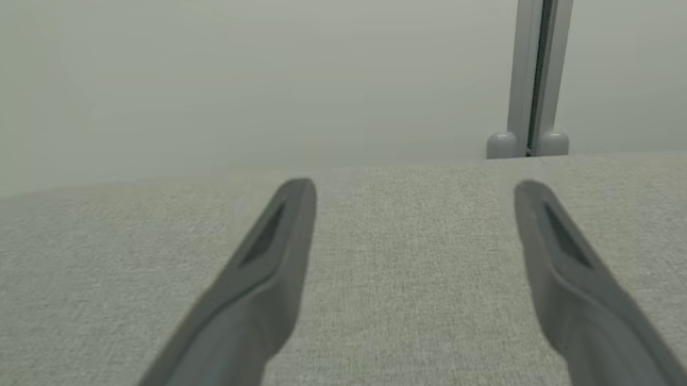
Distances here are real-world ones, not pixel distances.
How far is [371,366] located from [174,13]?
0.519 m

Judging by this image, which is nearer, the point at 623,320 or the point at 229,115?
the point at 623,320

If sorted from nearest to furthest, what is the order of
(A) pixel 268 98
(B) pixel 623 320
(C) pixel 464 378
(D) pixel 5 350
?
1. (B) pixel 623 320
2. (C) pixel 464 378
3. (D) pixel 5 350
4. (A) pixel 268 98

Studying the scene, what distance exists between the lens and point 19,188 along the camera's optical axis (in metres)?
0.766

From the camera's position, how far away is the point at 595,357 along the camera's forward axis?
0.217ft

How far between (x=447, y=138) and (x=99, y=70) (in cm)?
43.1

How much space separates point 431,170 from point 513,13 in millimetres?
312

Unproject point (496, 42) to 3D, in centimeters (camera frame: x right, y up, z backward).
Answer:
(18.1, 18.1, -59.5)

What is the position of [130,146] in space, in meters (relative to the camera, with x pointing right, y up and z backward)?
(-0.271, 0.061, -0.717)

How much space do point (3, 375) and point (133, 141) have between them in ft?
1.636

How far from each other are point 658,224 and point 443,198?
130mm

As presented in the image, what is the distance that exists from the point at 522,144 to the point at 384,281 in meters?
0.466

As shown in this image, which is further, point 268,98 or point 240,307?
point 268,98

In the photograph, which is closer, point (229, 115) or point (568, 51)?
point (568, 51)

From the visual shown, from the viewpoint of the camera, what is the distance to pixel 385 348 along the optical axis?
9.09 inches

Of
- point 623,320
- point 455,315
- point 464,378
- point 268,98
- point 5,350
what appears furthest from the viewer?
point 268,98

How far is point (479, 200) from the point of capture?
0.326m

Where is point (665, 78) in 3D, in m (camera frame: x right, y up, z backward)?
(0.405, 0.144, -0.595)

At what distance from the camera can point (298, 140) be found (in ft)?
2.267

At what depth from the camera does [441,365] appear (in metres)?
0.218

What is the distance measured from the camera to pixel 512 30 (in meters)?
0.585

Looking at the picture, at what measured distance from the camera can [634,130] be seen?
64.0 cm

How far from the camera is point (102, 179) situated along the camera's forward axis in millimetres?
746
